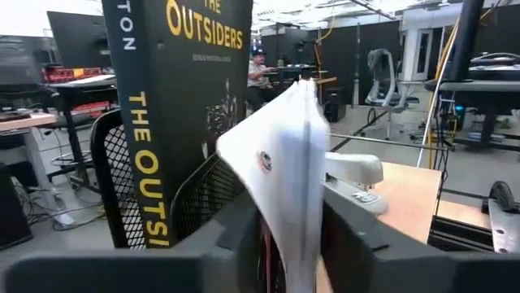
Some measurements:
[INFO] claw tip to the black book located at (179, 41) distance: 7.7cm.
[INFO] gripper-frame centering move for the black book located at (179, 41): Left: 4.4cm, up: 6.0cm.
